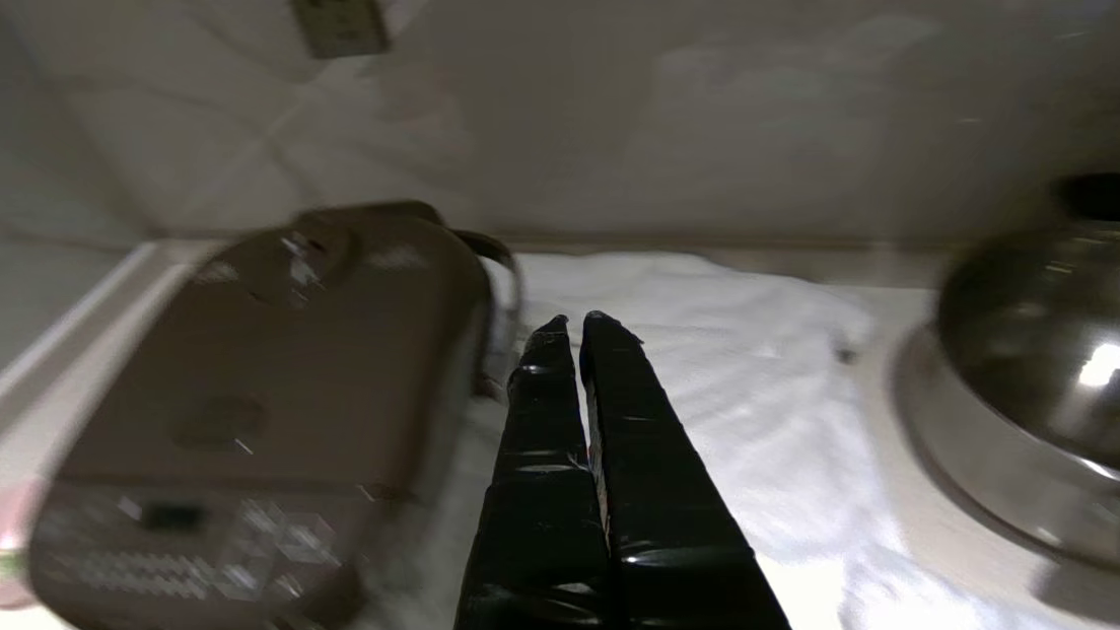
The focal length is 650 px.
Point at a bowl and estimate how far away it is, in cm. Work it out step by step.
Pixel: (1039, 387)
Opposite edges: (1038, 233), (1038, 540)
Size in pixels = 540 - 233 = 307 px
True size ~ 23.0 cm
Distance = focal length * true size / size in pixels = 650 * 23.0 / 307 = 48.7 cm
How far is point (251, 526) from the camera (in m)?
0.34
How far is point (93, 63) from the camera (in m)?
0.74
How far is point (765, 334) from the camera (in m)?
0.58
